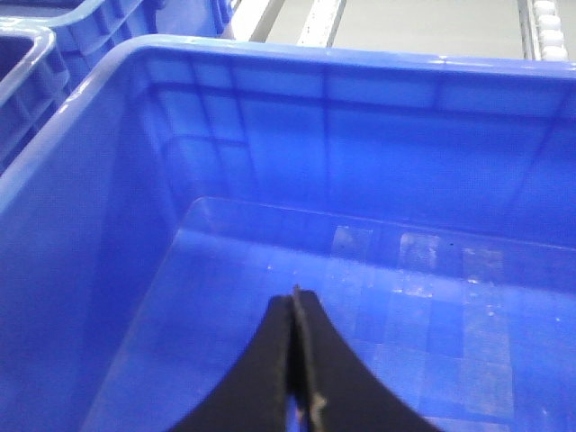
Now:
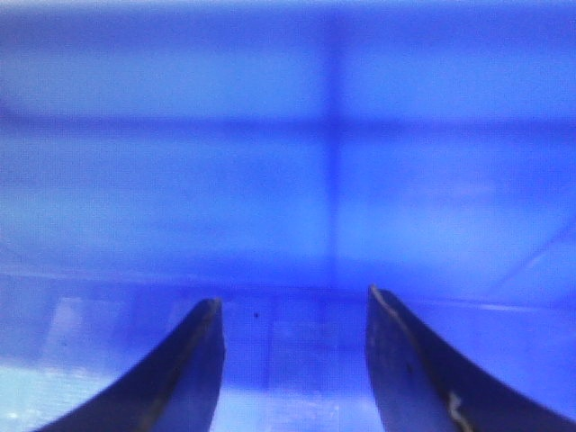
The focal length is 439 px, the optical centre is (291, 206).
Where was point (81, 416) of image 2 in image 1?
on the gripper
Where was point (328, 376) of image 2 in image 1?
[497, 275]
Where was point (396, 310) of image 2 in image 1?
on the gripper
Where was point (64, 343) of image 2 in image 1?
[343, 246]
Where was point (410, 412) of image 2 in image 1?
on the gripper
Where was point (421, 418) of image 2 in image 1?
on the gripper
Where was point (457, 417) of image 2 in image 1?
on the gripper
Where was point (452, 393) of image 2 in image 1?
on the gripper
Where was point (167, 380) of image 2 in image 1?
on the gripper
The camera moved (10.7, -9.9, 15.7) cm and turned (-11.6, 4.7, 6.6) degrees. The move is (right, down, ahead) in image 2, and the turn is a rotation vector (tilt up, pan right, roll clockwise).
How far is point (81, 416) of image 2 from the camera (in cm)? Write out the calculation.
Match in image 1: it moves with the camera, so can't triangulate
Depth by eye ≈ 6.7 cm
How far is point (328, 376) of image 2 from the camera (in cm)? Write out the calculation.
Match in image 1: (497, 275)
Lens distortion: small
With the camera's turn undone = (497, 275) rotated by (11.6, -4.7, -6.6) degrees = (455, 164)
Parallax in y = 164 - 376 = -212 px
Pixels from centre = 164 - 206 = -42 px
Depth = (focal length · move down - pixels from centre · move ahead) / parallax = (439 · (-9.9) - (-42) · 15.7) / (-212) = (-4346.1 - (-659.4)) / (-212) = -3686.7 / (-212) = 17.4 cm
